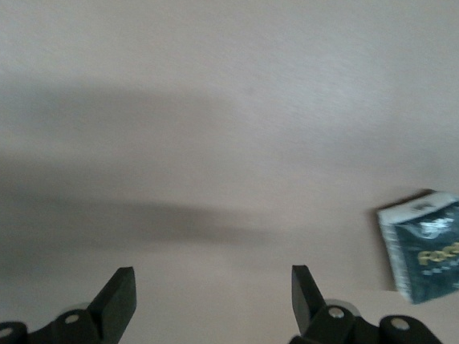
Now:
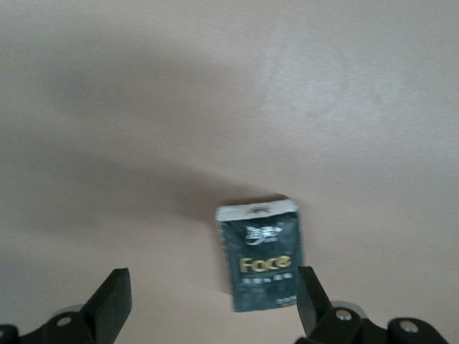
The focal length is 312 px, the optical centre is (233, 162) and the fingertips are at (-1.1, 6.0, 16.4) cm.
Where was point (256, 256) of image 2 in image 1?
[432, 248]
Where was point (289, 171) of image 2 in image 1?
[434, 166]
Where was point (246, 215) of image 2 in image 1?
[414, 213]
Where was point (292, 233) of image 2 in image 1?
out of view
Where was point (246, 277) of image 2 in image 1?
[425, 268]
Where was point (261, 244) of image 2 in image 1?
[436, 236]
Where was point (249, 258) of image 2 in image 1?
[426, 251]
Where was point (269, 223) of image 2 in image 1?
[439, 216]
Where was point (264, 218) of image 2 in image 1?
[434, 212]
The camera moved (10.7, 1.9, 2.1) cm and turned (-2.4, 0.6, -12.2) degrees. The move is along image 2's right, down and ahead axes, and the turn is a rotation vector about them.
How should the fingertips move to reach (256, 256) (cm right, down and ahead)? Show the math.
In image 1: (432, 248)
Lens distortion: small
With the camera's turn undone = (432, 248) rotated by (2.4, -0.6, 12.2) degrees = (404, 272)
Parallax in x = 404 - 256 = 148 px
Pixels from centre = 404 - 233 = 171 px
Depth = (focal length · move right - pixels from centre · move ahead) / parallax = (312 · 10.7 - 171 · 2.1) / 148 = (3338.4 - 359.1) / 148 = 2979.3 / 148 = 20.1 cm
Right of the camera = (x - centre x) · depth / focal length = (256 - 233) · 20.1 / 312 = 1.5 cm
Down from the camera = (y - centre y) · depth / focal length = (256 - 162) · 20.1 / 312 = 6.1 cm
Offset = (right, down, depth) - fingertips = (1.5, 6.1, 20.1) - (-1.1, 6.0, 16.4) = (2.6, 0.1, 3.7) cm
Would closing now pinch that exact spot? no
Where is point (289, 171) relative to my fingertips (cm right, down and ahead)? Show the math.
In image 1: (434, 166)
Lens distortion: small
With the camera's turn undone = (434, 166) rotated by (2.4, -0.6, 12.2) degrees = (425, 195)
Parallax in x = 425 - 289 = 136 px
Pixels from centre = 425 - 233 = 192 px
Depth = (focal length · move right - pixels from centre · move ahead) / parallax = (312 · 10.7 - 192 · 2.1) / 136 = (3338.4 - 403.2) / 136 = 2935.2 / 136 = 21.6 cm
Right of the camera = (x - centre x) · depth / focal length = (289 - 233) · 21.6 / 312 = 3.9 cm
Down from the camera = (y - centre y) · depth / focal length = (171 - 162) · 21.6 / 312 = 0.6 cm
Offset = (right, down, depth) - fingertips = (3.9, 0.6, 21.6) - (-1.1, 6.0, 16.4) = (5.0, -5.4, 5.2) cm
Would closing now pinch that exact spot? no
